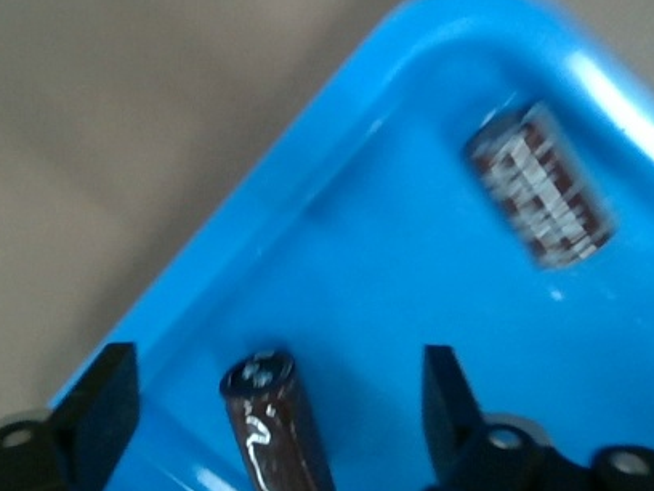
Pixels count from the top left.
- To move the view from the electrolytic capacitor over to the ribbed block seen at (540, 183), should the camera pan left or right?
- Right
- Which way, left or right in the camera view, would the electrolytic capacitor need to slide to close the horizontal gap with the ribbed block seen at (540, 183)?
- Right
